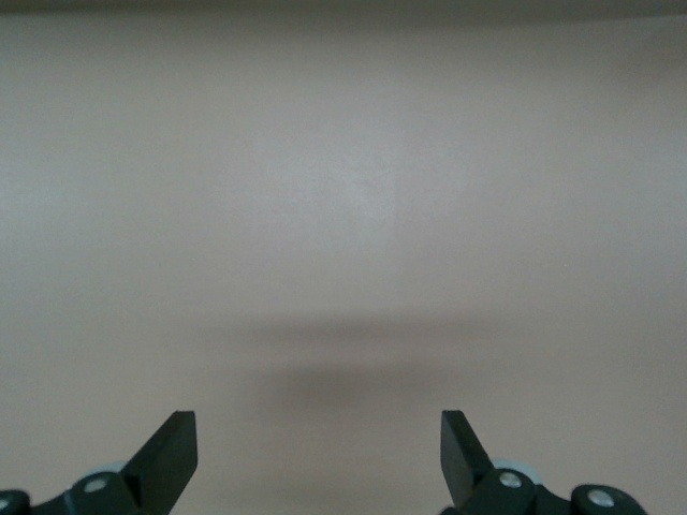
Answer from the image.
### I want to know how far point x=488, y=117 is from the camera. Answer in cm.
About 53.2 cm.

### At what distance from the camera does point x=506, y=265 appear? Answer in cm.
About 54.0 cm.

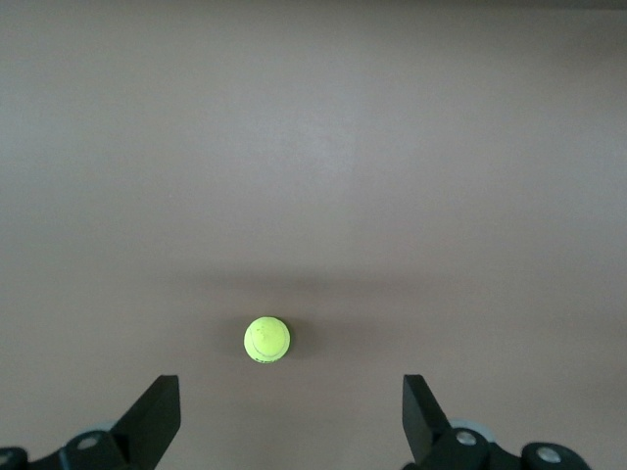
### I want to know how far point x=102, y=305 is from the camera. Answer in cm.
About 58.1 cm.

### At what distance from the camera does point x=333, y=35 appear? Answer in cm.
About 54.0 cm.

